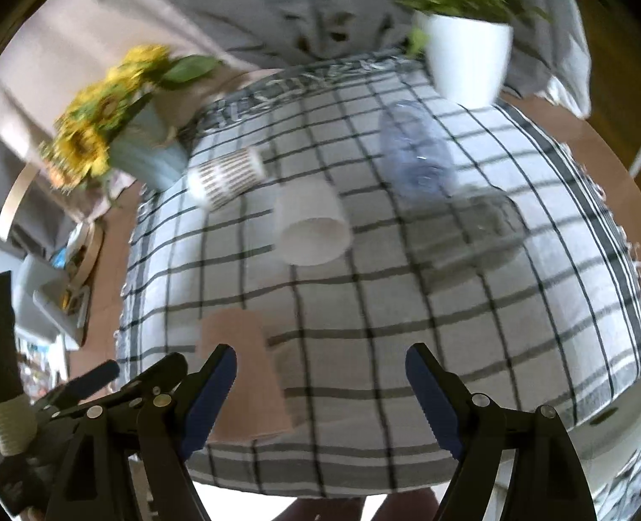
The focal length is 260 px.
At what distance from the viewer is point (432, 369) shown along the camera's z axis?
0.085 m

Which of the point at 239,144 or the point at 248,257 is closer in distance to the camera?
the point at 248,257

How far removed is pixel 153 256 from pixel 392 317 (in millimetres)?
352

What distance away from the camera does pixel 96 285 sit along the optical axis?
39.9 cm

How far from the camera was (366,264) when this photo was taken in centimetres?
24.0

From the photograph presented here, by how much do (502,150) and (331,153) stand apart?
227 mm

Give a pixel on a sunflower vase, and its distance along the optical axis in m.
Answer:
(143, 147), 0.326 m

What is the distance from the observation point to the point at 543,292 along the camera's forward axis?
6.86 inches

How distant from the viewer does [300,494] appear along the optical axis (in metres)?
0.160

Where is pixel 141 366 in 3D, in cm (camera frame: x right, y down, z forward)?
(-23.8, 13.7, 26.6)

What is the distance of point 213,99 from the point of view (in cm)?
43.6

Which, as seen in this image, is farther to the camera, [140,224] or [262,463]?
[140,224]

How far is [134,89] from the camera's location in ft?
0.768

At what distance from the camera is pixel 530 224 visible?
0.204 m

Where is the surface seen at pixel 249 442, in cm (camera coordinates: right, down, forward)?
(-6.6, 16.7, 19.3)

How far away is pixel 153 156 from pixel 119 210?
256 mm

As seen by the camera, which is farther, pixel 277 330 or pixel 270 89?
pixel 270 89

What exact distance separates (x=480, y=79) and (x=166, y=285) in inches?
20.72
